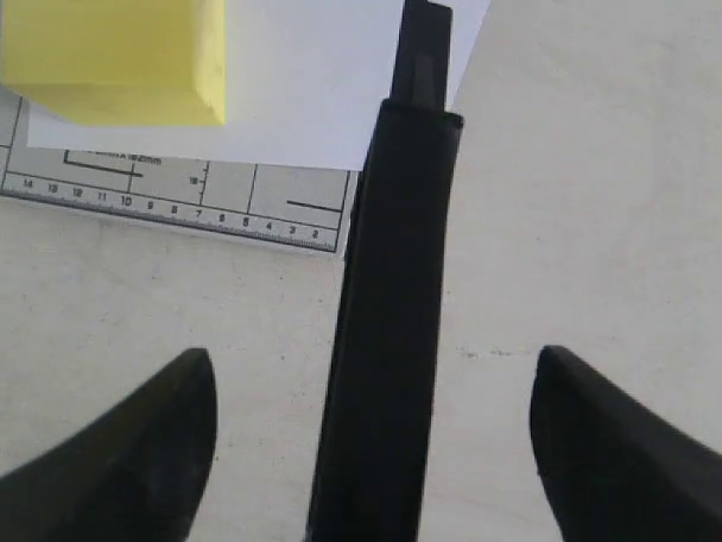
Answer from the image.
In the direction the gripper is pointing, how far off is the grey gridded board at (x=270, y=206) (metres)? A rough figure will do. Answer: roughly 0.14 metres
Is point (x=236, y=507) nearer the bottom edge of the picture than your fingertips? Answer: yes
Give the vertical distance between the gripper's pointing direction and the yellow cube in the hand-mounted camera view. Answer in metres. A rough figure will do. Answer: 0.06 metres up
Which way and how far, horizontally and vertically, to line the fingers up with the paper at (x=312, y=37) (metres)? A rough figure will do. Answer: 0.03 metres to the left; 0.06 metres up
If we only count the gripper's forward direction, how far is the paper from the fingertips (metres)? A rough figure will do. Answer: roughly 0.17 metres
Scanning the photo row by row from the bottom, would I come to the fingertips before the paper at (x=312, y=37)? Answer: yes
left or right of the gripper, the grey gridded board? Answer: left
